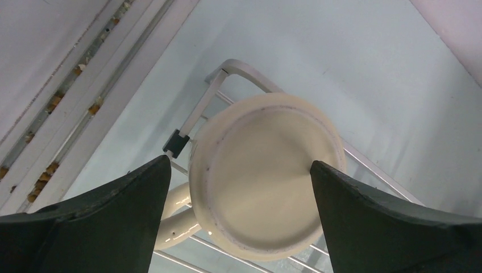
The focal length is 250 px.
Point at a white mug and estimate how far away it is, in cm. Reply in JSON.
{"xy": [260, 143], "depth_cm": 13.5}
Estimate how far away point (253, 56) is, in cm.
27.1
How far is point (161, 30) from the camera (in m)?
0.244
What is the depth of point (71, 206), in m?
0.078
